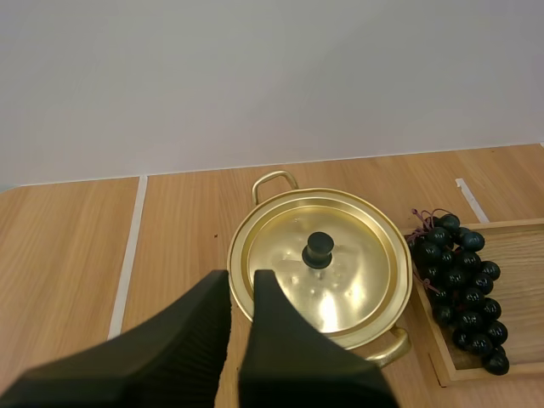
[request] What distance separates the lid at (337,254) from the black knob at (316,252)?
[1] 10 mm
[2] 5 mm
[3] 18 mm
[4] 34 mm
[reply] 4
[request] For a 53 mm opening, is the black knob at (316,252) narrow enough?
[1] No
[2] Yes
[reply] 2
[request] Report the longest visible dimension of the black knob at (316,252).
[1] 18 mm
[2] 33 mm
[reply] 2
